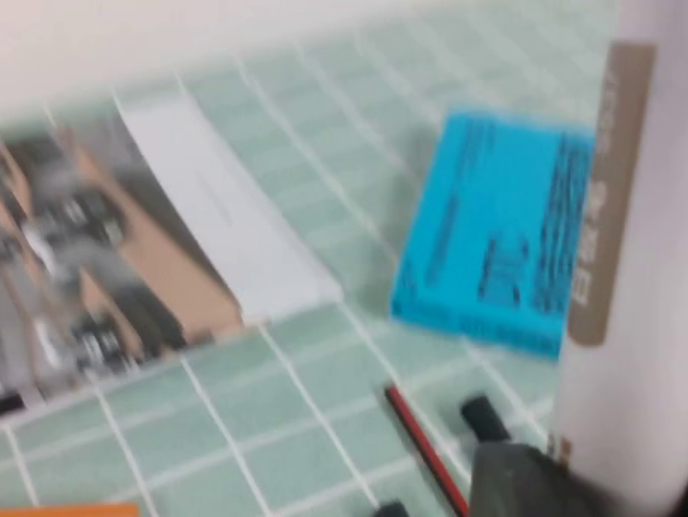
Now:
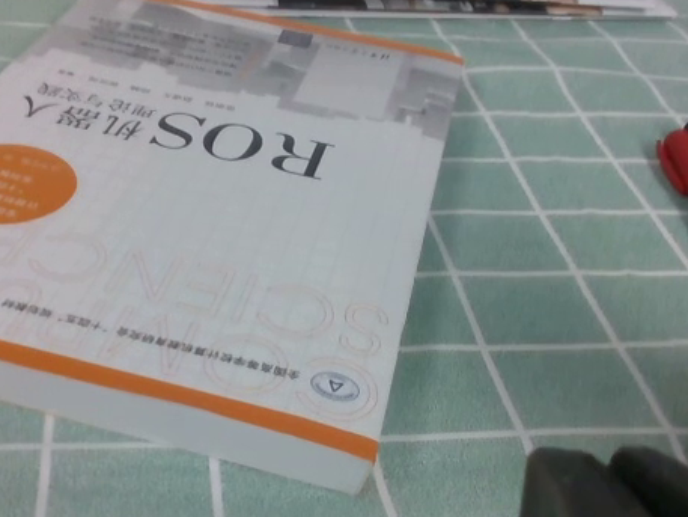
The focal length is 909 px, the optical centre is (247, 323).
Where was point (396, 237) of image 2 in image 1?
out of view
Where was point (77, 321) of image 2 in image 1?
out of view
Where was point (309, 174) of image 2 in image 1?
out of view
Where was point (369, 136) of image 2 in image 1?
out of view
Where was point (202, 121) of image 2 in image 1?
out of view
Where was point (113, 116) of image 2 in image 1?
out of view
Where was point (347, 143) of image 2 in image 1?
out of view
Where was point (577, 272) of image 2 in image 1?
out of view
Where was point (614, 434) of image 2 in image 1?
out of view
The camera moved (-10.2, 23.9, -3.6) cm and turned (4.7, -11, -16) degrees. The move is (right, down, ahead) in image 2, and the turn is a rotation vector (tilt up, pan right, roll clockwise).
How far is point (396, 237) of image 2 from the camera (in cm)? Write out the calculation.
Same point in image 1: out of view, so can't triangulate
Estimated depth ≈ 33.2 cm
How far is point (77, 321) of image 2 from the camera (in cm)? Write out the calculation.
Same point in image 1: out of view, so can't triangulate
Estimated depth ≈ 28.3 cm
